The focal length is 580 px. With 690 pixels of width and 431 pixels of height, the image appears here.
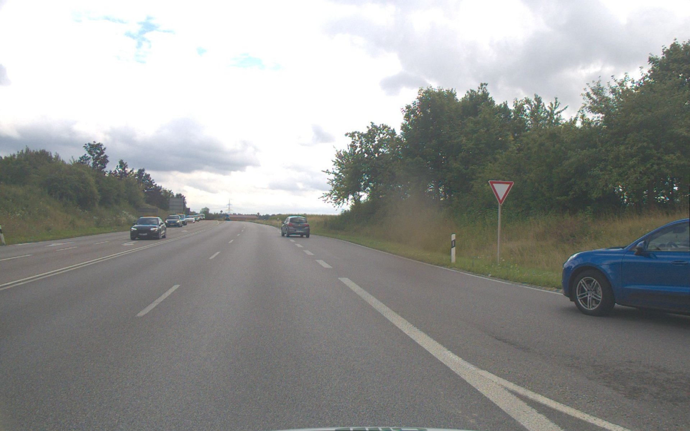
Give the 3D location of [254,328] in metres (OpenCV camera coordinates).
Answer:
(-1.33, 1.53, 8.01)

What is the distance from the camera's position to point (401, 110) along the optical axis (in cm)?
4369

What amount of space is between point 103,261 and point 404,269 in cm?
1044

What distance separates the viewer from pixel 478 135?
38.4 meters

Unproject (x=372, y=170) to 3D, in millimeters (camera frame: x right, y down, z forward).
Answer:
(2015, -3654, 53058)

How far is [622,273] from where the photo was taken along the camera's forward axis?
9125 mm

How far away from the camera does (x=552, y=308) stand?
10.1m

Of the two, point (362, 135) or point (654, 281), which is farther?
point (362, 135)

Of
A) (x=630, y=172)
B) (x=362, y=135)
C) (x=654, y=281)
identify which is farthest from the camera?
(x=362, y=135)

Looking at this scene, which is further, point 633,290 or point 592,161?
point 592,161

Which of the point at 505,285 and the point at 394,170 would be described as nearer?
the point at 505,285

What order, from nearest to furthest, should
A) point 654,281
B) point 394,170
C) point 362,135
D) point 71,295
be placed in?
point 654,281 → point 71,295 → point 394,170 → point 362,135

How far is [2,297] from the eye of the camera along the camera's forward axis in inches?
435

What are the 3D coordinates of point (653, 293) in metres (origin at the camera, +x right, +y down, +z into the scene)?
(4.53, 1.16, 8.67)

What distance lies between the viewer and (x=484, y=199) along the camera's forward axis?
34.5m

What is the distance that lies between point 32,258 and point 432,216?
82.8 ft

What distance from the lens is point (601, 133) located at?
26618mm

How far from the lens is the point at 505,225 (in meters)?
30.2

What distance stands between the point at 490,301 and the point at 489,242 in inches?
686

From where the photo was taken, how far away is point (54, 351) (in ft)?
22.0

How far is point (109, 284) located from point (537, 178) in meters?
21.5

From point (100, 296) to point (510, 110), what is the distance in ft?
128

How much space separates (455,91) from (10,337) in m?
45.9
